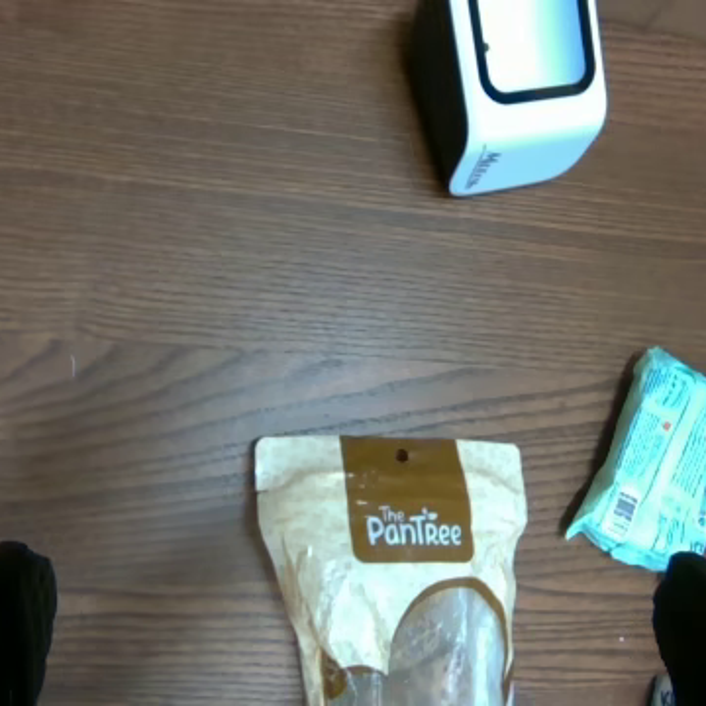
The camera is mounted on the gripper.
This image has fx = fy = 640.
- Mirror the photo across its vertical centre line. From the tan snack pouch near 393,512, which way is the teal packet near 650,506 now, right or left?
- left
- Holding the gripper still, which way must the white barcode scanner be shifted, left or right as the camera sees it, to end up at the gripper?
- left
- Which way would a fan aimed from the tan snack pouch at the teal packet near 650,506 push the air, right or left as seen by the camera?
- right
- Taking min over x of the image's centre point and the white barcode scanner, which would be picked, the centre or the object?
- the centre
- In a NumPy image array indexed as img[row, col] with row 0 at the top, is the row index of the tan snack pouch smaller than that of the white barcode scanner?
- no
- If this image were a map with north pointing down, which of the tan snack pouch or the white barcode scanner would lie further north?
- the tan snack pouch
